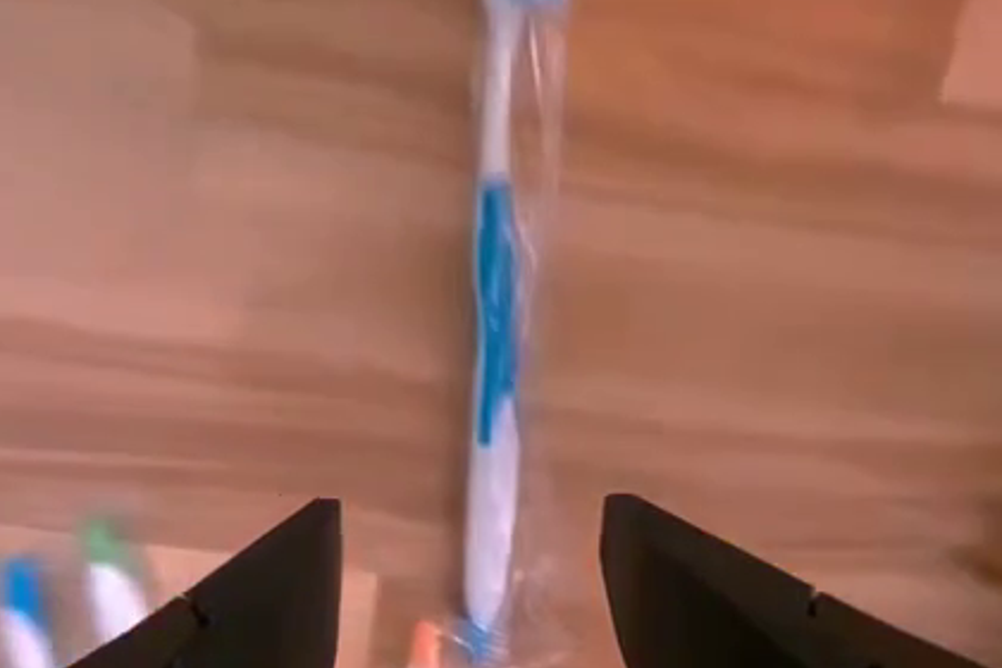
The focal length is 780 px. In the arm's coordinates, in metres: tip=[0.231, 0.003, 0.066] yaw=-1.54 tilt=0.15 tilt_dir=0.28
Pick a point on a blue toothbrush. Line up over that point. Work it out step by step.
Blue toothbrush: at (495, 320)
Where the gripper would land: (468, 397)
Gap right in the image ≈ 0.006 m
Gap up in the image ≈ 0.019 m
Image right, in the arm's axes = (cos(yaw), sin(yaw)) = (cos(-1.54), sin(-1.54)) = (0.031, -1.000)
Image up, in the arm's axes = (-sin(yaw), cos(yaw)) = (1.000, 0.031)
Move = gap right × image right + gap up × image up = 0.006 × (0.031, -1.000) + 0.019 × (1.000, 0.031) = (0.019, -0.005) m
Goal = tip + move = (0.231, 0.003) + (0.019, -0.005) = (0.250, -0.002) m
Distance to move = √(0.019² + (-0.005)²) = 0.01965 m
Lined up to begin with (within 0.02 m)? 0.01965 < 0.02, so yes
